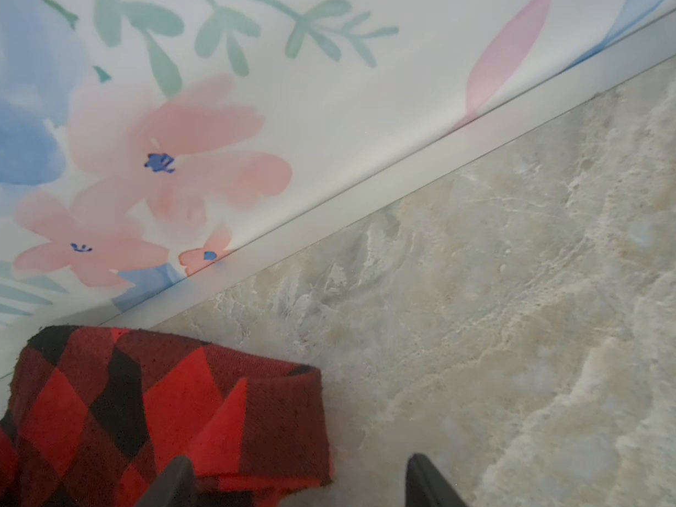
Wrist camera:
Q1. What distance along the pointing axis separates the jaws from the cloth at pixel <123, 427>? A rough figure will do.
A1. I'd say 5 cm.

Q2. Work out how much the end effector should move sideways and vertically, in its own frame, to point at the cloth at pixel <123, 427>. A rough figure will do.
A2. Move the gripper 7 cm to the left and 4 cm down.

